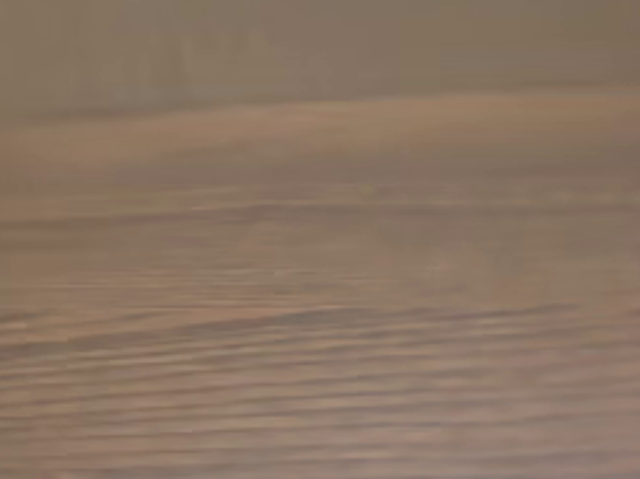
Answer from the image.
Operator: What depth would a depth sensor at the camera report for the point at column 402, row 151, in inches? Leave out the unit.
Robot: 21.3
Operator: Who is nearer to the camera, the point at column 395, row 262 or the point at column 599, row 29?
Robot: point at column 395, row 262
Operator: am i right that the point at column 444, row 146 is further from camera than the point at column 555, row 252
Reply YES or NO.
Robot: YES
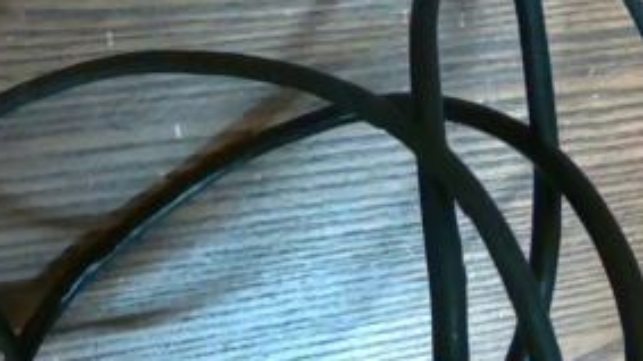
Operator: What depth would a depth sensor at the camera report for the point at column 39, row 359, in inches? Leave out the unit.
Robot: 7.2
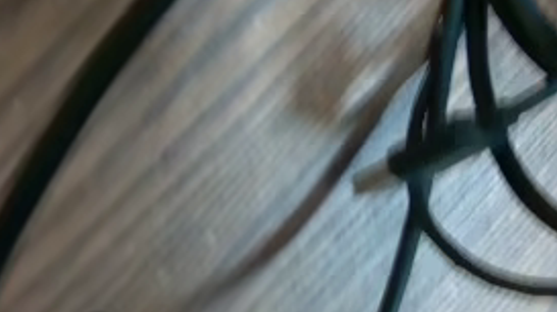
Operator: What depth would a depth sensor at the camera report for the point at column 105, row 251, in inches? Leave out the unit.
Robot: 5.9
